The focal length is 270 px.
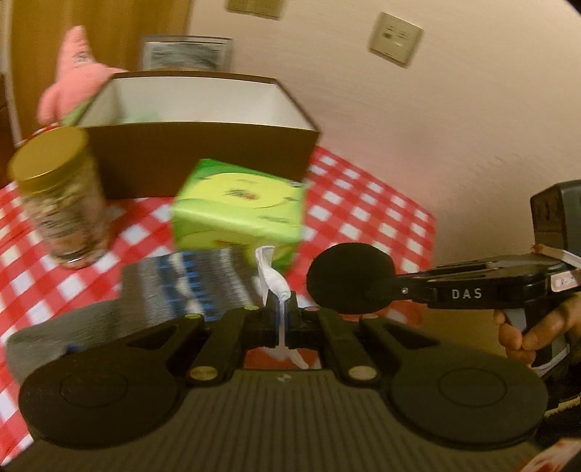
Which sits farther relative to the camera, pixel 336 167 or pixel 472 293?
pixel 336 167

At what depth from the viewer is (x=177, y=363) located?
65 mm

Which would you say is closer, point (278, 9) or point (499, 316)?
point (499, 316)

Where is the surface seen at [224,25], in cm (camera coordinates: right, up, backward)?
(-15.3, 52.5, -53.6)

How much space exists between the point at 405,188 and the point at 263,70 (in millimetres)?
423

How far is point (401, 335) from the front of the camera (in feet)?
0.252

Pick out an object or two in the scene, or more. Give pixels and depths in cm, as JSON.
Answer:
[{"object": "pink plush toy", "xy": [76, 84], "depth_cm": 33.2}, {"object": "open brown box", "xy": [163, 151], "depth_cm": 30.6}, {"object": "green tissue box", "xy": [240, 214], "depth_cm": 25.9}, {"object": "gold-lidded jar", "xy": [58, 192], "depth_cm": 18.5}]

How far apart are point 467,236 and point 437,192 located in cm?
12.7

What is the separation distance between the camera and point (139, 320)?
0.202m

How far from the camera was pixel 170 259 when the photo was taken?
27.1cm

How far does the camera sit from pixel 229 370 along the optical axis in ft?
0.198

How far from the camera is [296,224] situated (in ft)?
0.878

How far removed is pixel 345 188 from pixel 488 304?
384 mm

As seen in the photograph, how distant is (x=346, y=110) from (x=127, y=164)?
0.430 m

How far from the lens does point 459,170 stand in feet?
1.470

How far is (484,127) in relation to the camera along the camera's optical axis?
376 mm

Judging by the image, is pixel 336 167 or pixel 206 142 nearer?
pixel 206 142

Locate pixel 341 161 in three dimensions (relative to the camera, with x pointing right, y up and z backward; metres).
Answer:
(0.123, 0.149, -0.564)
